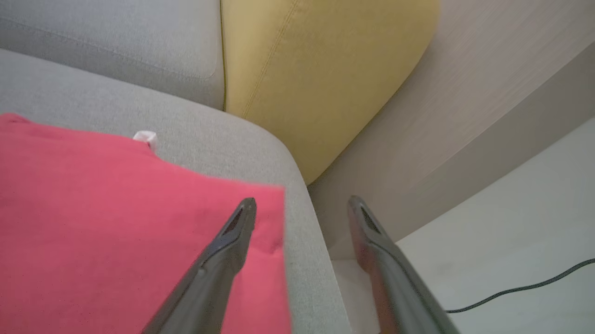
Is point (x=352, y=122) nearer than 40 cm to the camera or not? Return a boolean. false
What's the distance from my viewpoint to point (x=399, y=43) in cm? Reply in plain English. Maybe 39.7 cm.
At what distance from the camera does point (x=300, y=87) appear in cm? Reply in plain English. 42.6 cm from the camera.
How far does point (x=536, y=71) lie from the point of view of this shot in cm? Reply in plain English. 32.2 cm or so.
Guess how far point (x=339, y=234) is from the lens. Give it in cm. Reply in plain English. Approximately 62.2 cm.
